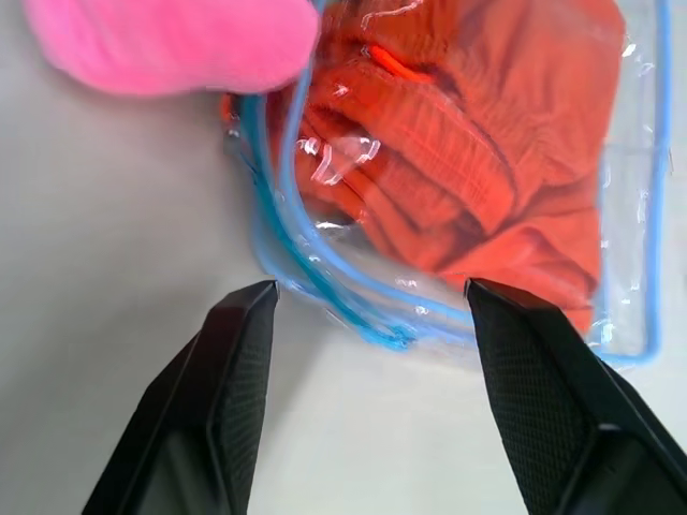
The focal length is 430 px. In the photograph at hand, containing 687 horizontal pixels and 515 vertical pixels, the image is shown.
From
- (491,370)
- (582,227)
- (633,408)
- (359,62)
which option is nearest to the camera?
(633,408)

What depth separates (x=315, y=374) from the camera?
0.507 feet

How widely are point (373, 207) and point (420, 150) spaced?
26 millimetres

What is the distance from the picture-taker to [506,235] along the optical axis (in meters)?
0.17

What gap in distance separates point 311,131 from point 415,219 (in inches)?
2.01

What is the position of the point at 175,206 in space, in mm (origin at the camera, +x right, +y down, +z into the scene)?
(-57, -17, 147)

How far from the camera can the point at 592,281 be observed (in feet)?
0.64

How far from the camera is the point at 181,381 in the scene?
2.51 inches

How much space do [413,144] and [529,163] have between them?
2.31 inches

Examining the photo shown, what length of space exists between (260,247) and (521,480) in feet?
0.37

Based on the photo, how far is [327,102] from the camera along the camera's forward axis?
0.14 m

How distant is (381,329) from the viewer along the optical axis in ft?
0.53

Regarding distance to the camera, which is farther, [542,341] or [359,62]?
[359,62]

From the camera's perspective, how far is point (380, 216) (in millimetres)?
155

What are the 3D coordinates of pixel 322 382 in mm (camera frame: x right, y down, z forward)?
(-6, 46, 155)

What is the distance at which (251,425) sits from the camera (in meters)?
0.07

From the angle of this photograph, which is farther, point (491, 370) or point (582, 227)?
point (582, 227)

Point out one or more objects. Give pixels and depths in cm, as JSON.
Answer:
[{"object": "cloth", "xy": [472, 161], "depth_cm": 16.1}]
